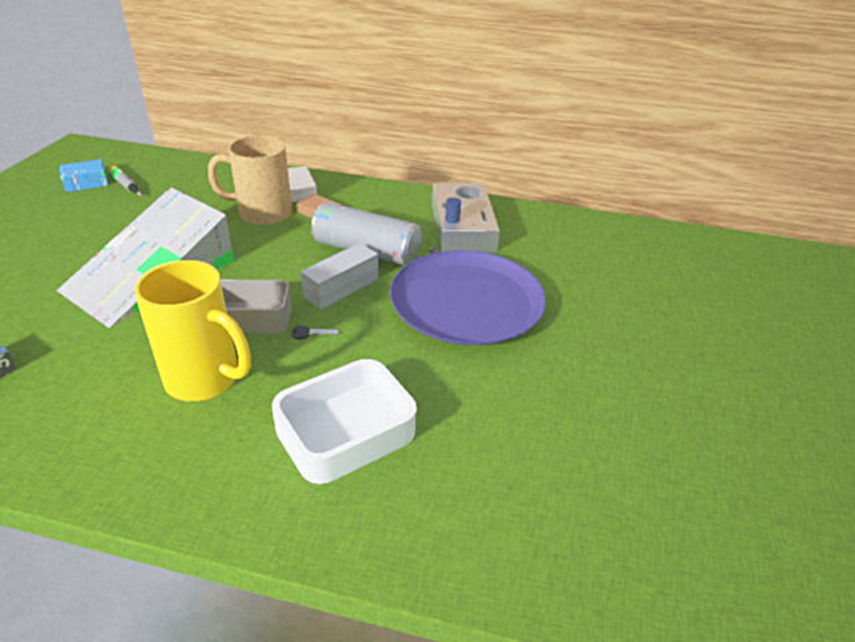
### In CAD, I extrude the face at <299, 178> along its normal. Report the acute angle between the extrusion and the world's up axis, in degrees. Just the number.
0

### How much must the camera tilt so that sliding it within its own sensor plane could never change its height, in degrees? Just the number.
51

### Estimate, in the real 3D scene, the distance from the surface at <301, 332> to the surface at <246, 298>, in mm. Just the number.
88

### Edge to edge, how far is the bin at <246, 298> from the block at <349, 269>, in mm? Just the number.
20

